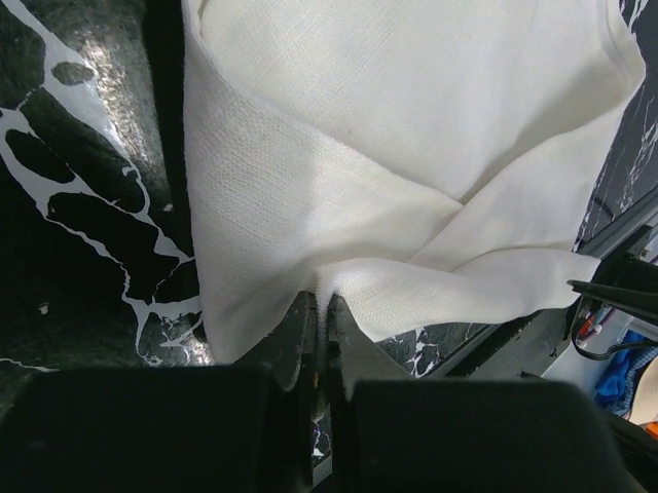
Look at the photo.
Input: How far are pixel (512, 174) and pixel (440, 374) from each other? Measure in cm. Answer in JSON.
Output: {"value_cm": 14.5}
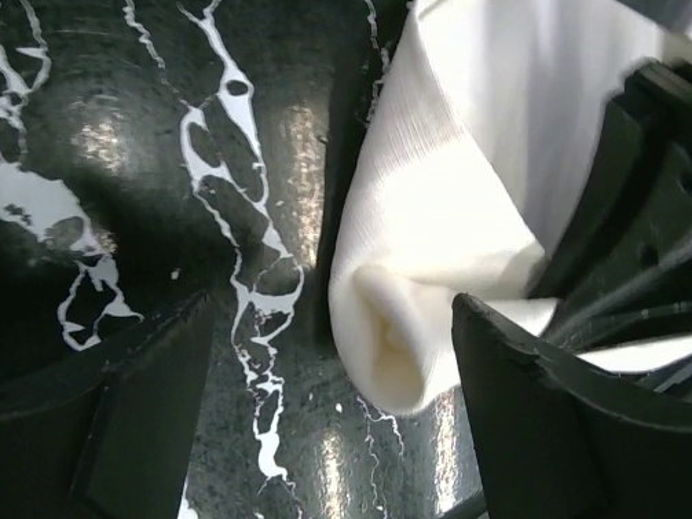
Input: How far are pixel (464, 47) and pixel (326, 80) from each other? Measure in cm. Answer in JSON.
Output: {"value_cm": 6.3}
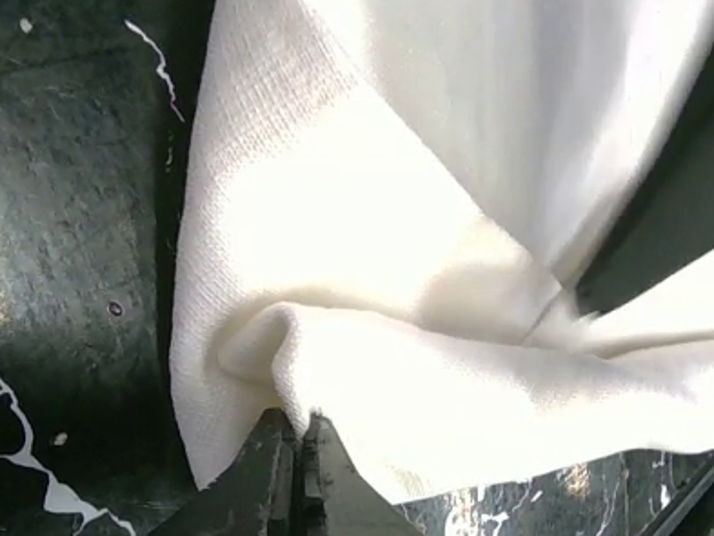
Input: How far are pixel (79, 344) and pixel (702, 266) from each other? Measure in cm. Answer in JSON.
Output: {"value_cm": 21.4}
